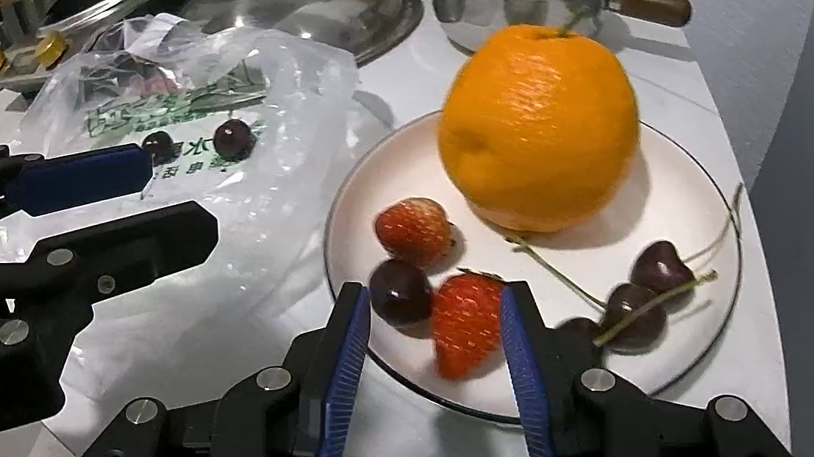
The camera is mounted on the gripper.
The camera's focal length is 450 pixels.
Input: With the gripper at the image centre, which of its sides is less likely to bump the white plate @ (670, 196), right or left?
Output: left
Input: Stitching this image onto the left end of a panorama, would the white plate @ (670, 196) sit nearer the stitch line than the far edge?
Output: yes
Input: Setting something down next to the orange @ (540, 123) but not between the strawberry @ (413, 229) and the orange @ (540, 123), which side of the orange @ (540, 123) should it go, right or left?
Output: right
